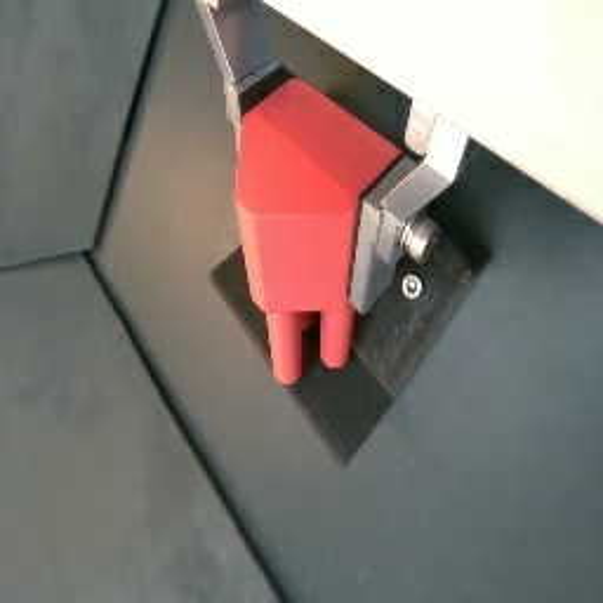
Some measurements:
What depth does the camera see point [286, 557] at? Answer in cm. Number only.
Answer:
26.8
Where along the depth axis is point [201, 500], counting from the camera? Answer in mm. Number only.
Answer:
287
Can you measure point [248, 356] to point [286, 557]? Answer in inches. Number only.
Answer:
4.5
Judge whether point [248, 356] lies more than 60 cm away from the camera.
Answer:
Nope.
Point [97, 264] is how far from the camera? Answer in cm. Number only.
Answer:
36.7
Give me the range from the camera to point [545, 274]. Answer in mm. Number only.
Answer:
169
